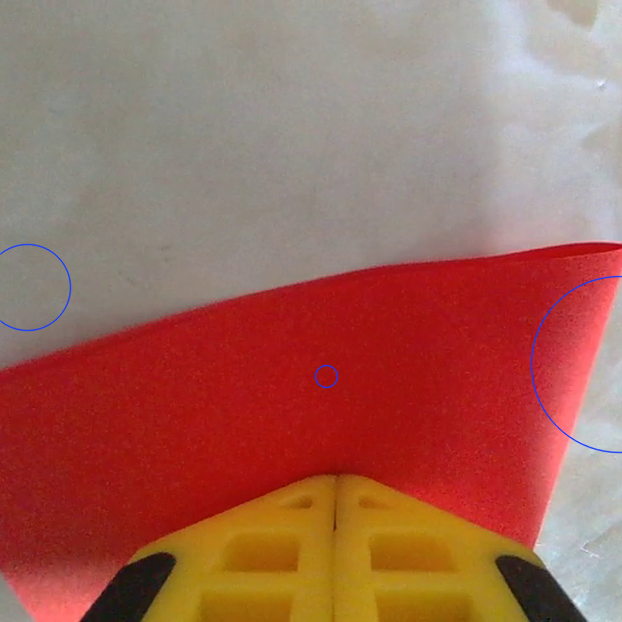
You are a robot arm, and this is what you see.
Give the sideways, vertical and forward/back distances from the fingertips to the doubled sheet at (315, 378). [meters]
0.003 metres to the left / 0.029 metres up / 0.004 metres back

